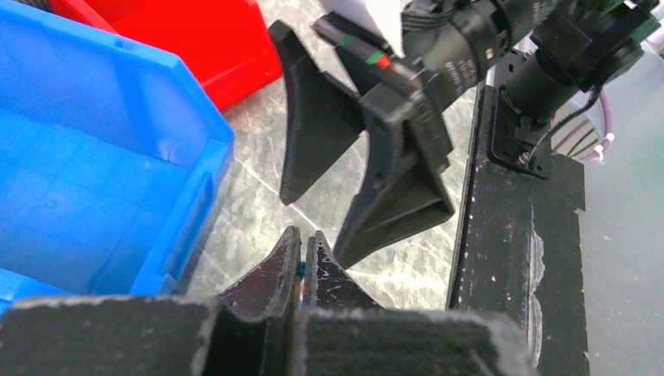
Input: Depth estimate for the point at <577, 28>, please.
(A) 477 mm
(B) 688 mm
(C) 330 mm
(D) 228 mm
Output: C
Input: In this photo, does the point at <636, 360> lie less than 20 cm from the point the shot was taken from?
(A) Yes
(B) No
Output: B
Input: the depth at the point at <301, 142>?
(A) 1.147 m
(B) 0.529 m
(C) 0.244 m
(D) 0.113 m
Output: C
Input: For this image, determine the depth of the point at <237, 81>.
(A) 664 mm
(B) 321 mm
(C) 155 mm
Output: B
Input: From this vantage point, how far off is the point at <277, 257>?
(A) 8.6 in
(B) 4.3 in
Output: B
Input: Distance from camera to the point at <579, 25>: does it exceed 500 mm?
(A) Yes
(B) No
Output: B
